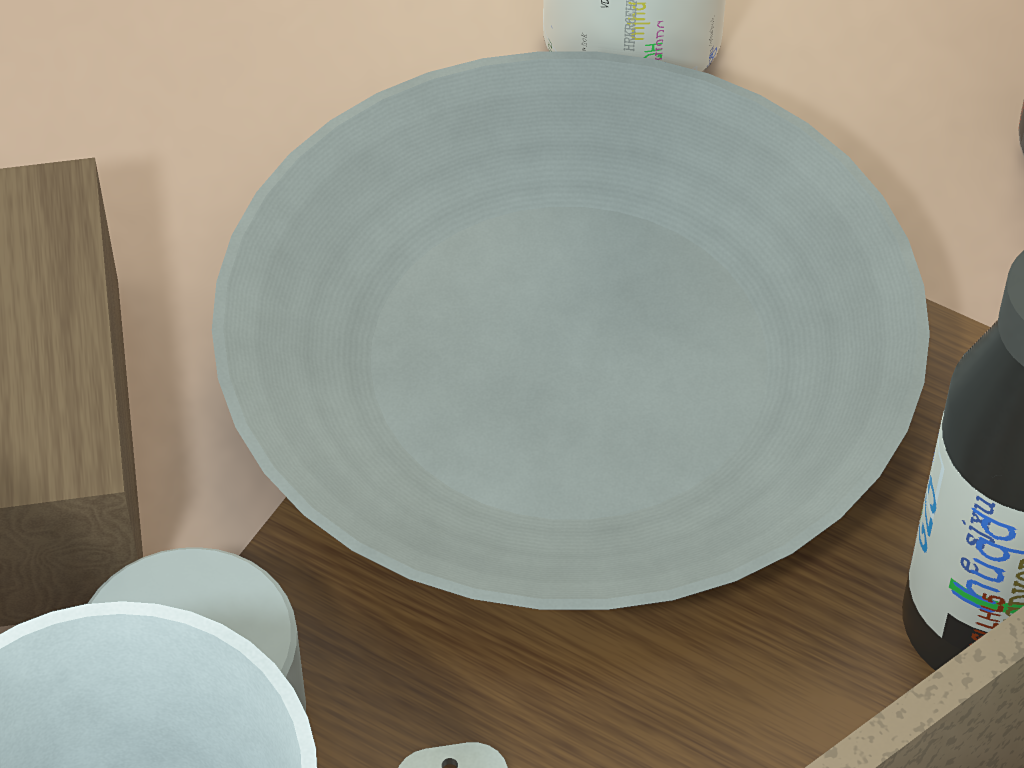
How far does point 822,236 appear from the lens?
71.2 centimetres

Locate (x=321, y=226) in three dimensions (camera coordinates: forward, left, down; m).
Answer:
(0.715, 0.052, -0.043)

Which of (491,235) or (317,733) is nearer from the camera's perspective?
(317,733)

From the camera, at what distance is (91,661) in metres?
0.544

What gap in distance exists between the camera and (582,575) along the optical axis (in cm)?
64.4

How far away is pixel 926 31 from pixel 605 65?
0.108 m

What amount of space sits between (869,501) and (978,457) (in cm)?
10.1

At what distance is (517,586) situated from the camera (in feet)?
2.088

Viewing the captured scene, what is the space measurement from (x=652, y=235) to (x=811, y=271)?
0.154ft

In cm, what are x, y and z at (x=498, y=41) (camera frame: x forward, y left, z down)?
(78.1, 0.4, -10.2)

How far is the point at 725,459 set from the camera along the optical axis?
68.2 centimetres

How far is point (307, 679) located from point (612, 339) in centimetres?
12.9

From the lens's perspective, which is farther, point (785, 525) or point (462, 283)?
point (462, 283)

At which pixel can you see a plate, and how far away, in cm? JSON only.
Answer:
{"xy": [570, 330], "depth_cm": 70.8}

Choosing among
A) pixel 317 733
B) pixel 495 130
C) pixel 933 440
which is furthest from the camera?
pixel 495 130

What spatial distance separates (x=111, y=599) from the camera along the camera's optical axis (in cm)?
61.6

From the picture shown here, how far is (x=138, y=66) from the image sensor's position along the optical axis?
2.542ft

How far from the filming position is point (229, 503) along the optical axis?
0.680 metres
